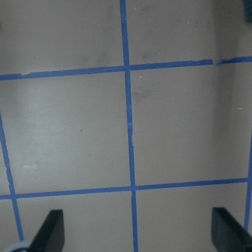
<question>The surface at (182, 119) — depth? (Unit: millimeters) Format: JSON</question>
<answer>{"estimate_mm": 464}</answer>
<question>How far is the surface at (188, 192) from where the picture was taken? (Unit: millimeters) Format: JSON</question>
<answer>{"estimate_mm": 504}</answer>
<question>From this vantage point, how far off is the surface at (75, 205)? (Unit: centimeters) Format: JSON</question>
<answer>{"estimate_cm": 50.4}</answer>
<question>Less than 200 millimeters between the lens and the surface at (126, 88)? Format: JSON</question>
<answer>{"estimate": false}</answer>
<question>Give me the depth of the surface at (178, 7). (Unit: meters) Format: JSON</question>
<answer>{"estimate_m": 0.413}</answer>
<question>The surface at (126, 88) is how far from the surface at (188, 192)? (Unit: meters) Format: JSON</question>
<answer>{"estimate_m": 0.251}</answer>
